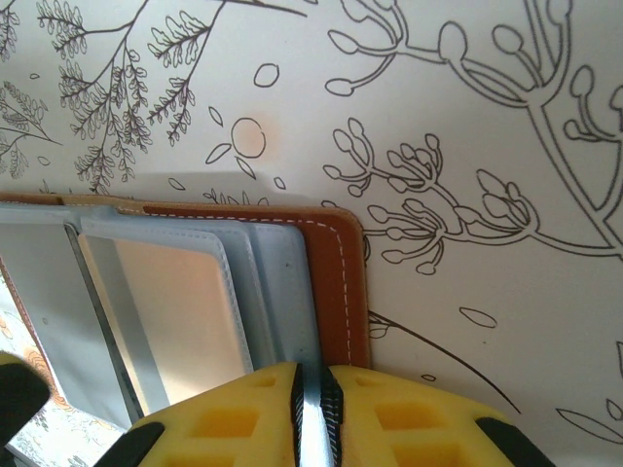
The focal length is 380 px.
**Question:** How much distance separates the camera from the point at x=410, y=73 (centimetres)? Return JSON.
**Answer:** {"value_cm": 6.2}

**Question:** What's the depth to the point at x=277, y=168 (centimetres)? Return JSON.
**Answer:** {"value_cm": 8.1}

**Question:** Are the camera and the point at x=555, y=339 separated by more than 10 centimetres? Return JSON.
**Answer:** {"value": false}

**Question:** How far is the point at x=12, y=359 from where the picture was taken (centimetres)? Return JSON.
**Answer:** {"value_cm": 9.5}

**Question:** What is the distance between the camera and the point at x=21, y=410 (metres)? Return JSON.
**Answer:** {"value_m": 0.098}

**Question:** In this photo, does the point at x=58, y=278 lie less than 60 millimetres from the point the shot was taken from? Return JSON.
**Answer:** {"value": false}

